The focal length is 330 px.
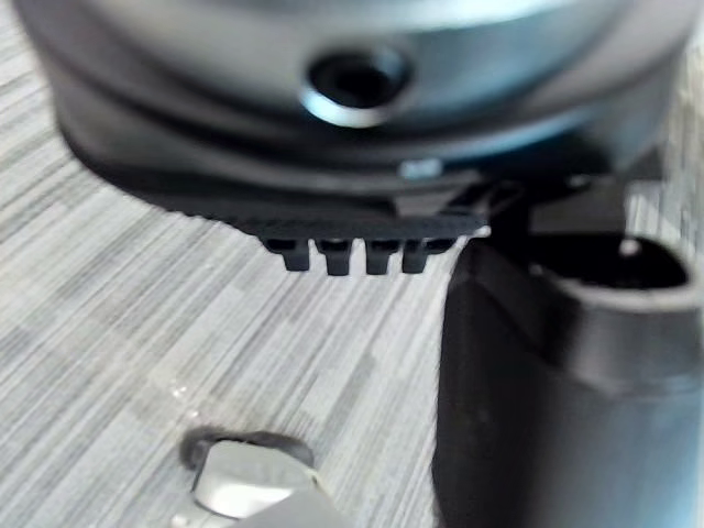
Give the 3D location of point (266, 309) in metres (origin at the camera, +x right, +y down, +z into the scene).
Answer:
(-0.173, 0.040, 0.554)

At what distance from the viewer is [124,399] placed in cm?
45.3

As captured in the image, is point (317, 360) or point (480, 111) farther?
point (317, 360)

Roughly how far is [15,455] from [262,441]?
302mm

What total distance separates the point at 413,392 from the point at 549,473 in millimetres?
595

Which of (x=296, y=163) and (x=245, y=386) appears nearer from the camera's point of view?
(x=296, y=163)

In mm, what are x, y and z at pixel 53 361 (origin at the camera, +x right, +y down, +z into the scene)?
(-425, 100, 434)

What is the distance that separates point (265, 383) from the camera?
0.524 m

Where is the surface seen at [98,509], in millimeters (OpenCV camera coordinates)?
(-350, 288, 416)

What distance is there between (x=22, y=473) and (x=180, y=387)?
0.199m

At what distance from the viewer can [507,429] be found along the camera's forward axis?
0.177ft

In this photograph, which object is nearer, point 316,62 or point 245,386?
point 316,62

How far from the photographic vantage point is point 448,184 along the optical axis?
5.2 centimetres

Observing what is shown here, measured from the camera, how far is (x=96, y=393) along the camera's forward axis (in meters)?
0.444

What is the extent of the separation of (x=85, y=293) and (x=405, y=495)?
0.596 metres

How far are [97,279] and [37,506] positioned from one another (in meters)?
0.296

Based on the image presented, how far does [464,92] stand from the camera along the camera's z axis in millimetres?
44

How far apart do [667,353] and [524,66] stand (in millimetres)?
44

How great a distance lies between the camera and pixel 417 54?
0.136ft

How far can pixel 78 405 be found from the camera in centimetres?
43.4

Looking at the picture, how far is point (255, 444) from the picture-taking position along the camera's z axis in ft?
1.621
